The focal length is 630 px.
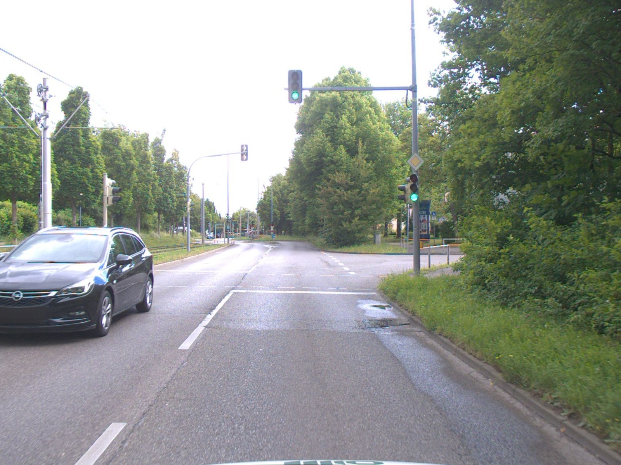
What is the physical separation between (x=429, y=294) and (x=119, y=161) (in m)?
46.9

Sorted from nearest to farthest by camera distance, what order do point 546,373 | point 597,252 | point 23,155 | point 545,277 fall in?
point 546,373, point 597,252, point 545,277, point 23,155

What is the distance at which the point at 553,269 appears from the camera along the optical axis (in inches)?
389

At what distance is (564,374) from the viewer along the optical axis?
18.7 ft

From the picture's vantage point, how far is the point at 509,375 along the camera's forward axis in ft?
20.7

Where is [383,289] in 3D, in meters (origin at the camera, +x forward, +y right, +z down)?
(15.84, 1.83, 1.37)

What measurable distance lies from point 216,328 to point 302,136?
183ft

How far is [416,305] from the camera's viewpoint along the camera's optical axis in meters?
11.3

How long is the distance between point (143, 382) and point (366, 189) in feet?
161

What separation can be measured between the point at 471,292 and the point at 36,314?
724 cm

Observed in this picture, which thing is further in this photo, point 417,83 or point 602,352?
point 417,83

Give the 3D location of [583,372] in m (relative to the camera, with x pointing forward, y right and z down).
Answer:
(5.29, 2.29, 1.12)

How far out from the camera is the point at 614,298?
7304 mm

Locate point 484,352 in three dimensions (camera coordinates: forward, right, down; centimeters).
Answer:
(728, 201, 132)

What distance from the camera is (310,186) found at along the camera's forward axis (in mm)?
58503

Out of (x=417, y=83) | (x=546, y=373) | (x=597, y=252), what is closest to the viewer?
(x=546, y=373)

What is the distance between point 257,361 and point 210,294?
747 centimetres

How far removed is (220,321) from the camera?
10.3m

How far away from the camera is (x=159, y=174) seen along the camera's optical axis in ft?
247

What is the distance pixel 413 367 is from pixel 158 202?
70.1 meters

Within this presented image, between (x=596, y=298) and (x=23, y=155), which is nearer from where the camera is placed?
(x=596, y=298)

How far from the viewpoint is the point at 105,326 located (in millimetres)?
8938

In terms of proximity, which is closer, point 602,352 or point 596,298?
point 602,352
